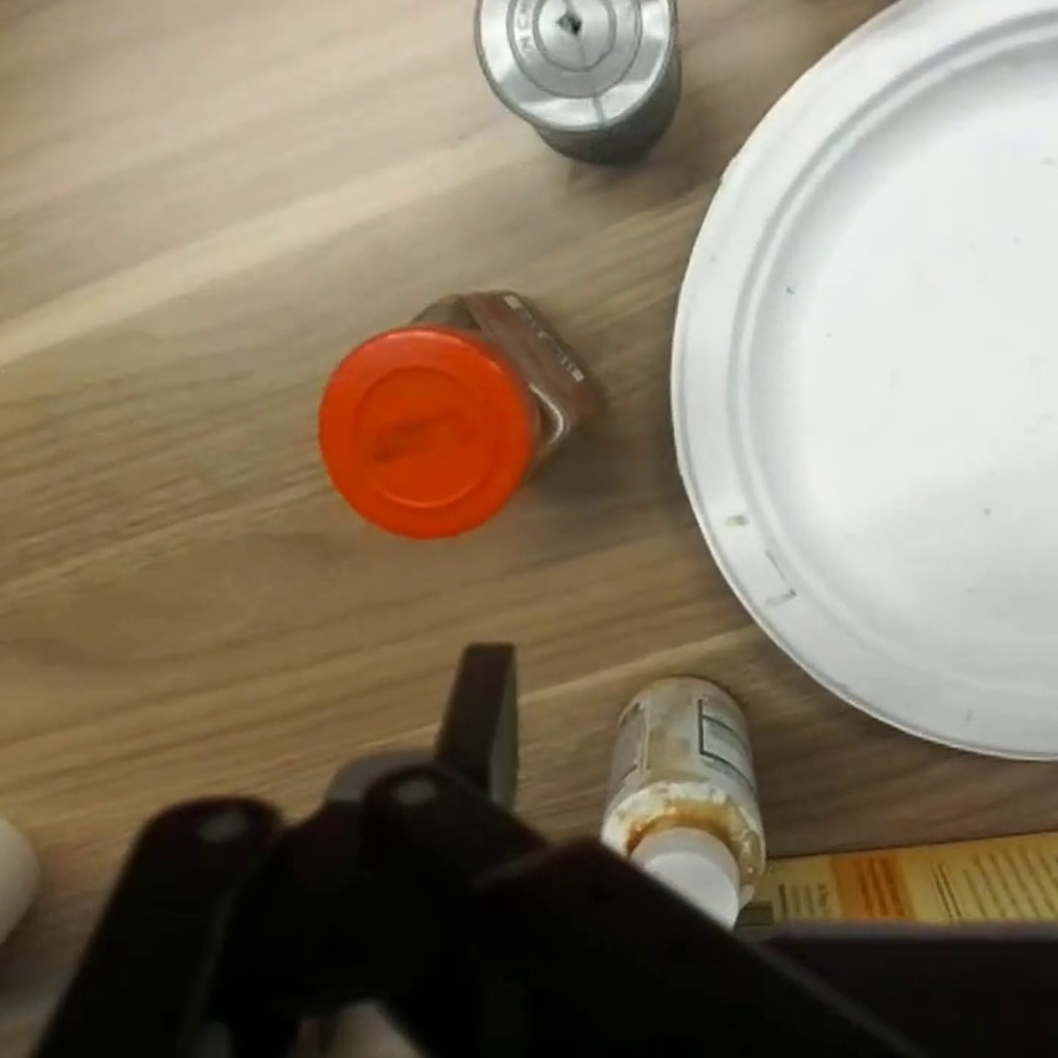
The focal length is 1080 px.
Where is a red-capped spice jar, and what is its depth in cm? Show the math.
Position in the image: (465, 394)
Opposite edges: (373, 338), (519, 485)
Size in pixels = √((519 − 373)² + (485 − 338)²) = 207 px
Actual size ≈ 4.1 cm
Depth = focal length × actual size / size in pixels = 1080 × 4.1 / 207 = 21.4 cm
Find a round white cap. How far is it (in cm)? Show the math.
Position in the image: (681, 854)
Opposite edges: (651, 834), (741, 896)
Size in pixels = √((741 − 651)² + (896 − 834)²) = 109 px
Actual size ≈ 2.5 cm
Depth = focal length × actual size / size in pixels = 1080 × 2.5 / 109 = 24.8 cm
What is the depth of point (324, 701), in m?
0.350
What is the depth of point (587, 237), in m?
0.309
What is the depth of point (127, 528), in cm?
34.2
